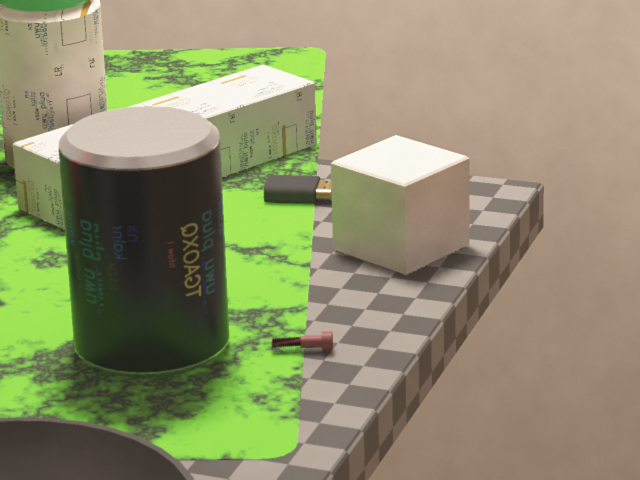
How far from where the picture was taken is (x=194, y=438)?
97.7cm

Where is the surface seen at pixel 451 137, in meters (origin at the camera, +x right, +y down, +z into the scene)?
(0.098, -0.076, 1.652)

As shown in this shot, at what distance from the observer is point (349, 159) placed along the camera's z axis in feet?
3.752

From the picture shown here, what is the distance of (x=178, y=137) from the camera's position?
1009mm

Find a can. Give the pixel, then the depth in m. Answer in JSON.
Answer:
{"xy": [145, 240], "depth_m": 1.000}

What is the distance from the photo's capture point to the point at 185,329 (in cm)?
102.3

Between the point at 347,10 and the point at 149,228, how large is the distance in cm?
67.1

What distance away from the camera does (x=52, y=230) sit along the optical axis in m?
1.197

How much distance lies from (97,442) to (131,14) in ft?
2.734

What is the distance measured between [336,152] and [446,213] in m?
0.554

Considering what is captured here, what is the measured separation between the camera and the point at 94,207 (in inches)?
39.35

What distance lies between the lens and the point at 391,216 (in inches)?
44.23

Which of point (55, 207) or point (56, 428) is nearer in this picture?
point (56, 428)

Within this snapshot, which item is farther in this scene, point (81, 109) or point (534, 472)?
point (534, 472)

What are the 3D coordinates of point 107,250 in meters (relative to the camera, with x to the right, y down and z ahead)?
(-0.096, 0.005, 1.005)

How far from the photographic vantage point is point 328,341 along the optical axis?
3.437 feet

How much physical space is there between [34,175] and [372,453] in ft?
0.988

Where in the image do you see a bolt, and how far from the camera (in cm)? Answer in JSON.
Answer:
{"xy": [306, 341], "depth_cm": 104.9}

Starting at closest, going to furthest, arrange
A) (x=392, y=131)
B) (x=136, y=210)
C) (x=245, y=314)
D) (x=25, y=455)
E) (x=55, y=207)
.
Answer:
(x=25, y=455) < (x=136, y=210) < (x=245, y=314) < (x=55, y=207) < (x=392, y=131)
